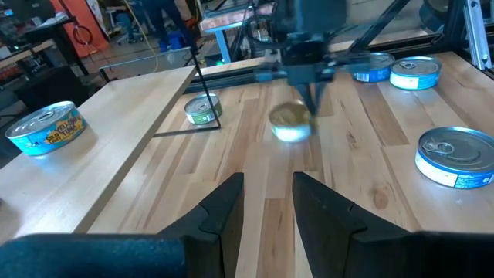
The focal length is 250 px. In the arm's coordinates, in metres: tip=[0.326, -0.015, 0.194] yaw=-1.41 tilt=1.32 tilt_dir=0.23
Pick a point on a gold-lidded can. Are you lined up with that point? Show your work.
Gold-lidded can: at (296, 120)
Going straight down, the gripper lands: below the image
Offset right in the image ≈ 0.034 m
Offset up in the image ≈ 0.301 m
Image right, in the arm's axes = (cos(yaw), sin(yaw)) = (cos(-1.41), sin(-1.41)) = (0.160, -0.987)
Image up, in the arm's axes = (-sin(yaw), cos(yaw)) = (0.987, 0.160)
Move = offset right × image right + offset up × image up = 0.034 × (0.160, -0.987) + 0.301 × (0.987, 0.160) = (0.303, 0.015) m
Goal = tip + move = (0.326, -0.015) + (0.303, 0.015) = (0.629, 0.000) m
Distance to move = √(0.303² + 0.015²) = 0.303 m
Lined up (within 0.02 m)? 0.303 ≥ 0.02, so no
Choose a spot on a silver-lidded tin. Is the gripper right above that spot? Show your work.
Silver-lidded tin: at (455, 150)
Going straight down, the gripper lands: below the image
Offset right in the image ≈ 0.217 m
Offset up in the image ≈ 0.172 m
Image right, in the arm's axes = (cos(yaw), sin(yaw)) = (cos(-1.41), sin(-1.41)) = (0.160, -0.987)
Image up, in the arm's axes = (-sin(yaw), cos(yaw)) = (0.987, 0.160)
Move = offset right × image right + offset up × image up = 0.217 × (0.160, -0.987) + 0.172 × (0.987, 0.160) = (0.204, -0.187) m
Goal = tip + move = (0.326, -0.015) + (0.204, -0.187) = (0.530, -0.202) m
Distance to move = √(0.204² + (-0.187)²) = 0.277 m
Lined up (within 0.02 m)? 0.277 ≥ 0.02, so no
